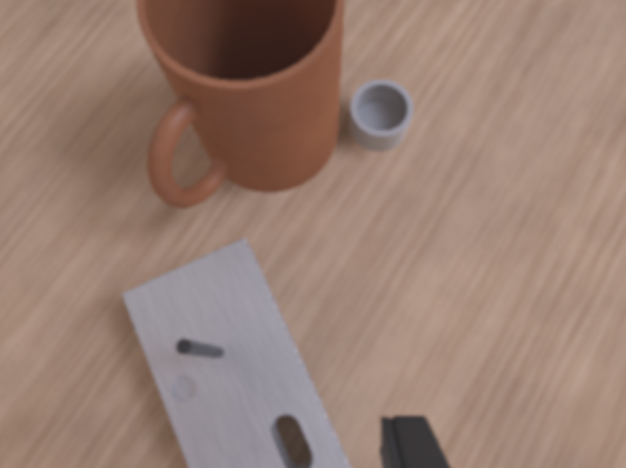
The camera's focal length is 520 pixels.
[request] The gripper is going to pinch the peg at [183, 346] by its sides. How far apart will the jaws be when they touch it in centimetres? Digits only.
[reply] 0.6
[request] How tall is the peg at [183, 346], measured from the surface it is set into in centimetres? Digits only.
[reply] 6.4
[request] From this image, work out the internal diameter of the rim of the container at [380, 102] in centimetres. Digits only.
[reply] 2.9
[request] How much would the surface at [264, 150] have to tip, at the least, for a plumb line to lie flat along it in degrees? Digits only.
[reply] 0
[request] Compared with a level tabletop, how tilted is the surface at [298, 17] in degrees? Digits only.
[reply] 90
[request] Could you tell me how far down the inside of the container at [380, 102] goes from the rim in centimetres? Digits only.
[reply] 1.9
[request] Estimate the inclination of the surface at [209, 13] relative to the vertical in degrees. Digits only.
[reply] 0
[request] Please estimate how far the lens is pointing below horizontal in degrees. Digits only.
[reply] 75
